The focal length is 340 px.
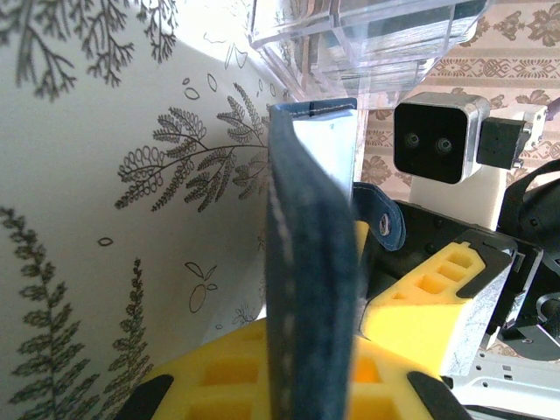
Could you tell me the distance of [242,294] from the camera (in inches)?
5.07

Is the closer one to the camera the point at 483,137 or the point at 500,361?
the point at 483,137

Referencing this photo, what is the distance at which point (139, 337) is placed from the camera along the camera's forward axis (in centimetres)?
7.2

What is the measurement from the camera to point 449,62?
636 mm

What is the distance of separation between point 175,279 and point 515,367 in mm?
465

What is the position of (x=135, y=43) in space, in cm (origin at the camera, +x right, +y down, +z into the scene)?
(-2.6, -3.0, 6.0)

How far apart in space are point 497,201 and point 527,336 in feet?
0.45

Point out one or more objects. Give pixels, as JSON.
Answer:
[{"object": "clear box", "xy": [367, 35]}]

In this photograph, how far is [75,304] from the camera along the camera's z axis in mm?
55

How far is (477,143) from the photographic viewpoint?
0.551ft

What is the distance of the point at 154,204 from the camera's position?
2.82 inches

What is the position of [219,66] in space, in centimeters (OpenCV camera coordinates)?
(-1.7, -3.8, 9.0)

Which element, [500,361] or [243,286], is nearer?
[243,286]

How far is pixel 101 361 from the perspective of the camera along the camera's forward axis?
6.3 cm

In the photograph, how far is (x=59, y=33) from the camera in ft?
0.15

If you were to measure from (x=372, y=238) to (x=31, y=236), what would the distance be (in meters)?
0.18

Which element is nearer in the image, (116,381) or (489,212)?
(116,381)

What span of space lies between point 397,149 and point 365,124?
0.42 metres
